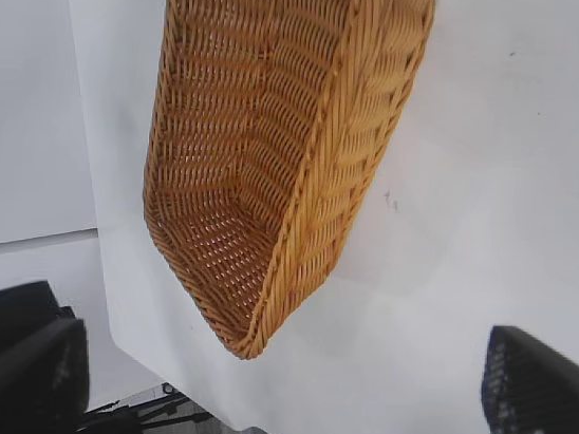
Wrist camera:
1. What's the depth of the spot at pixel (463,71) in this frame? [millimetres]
Approximately 301 millimetres.
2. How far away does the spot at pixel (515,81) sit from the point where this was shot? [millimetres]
The camera is 280 millimetres from the spot at pixel (515,81).
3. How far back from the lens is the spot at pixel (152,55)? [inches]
That's 23.9 inches.
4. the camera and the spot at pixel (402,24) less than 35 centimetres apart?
Yes.
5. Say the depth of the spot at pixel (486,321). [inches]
The spot at pixel (486,321) sits about 12.2 inches away.
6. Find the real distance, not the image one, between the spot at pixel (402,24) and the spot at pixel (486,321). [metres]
It comes to 0.170 metres.
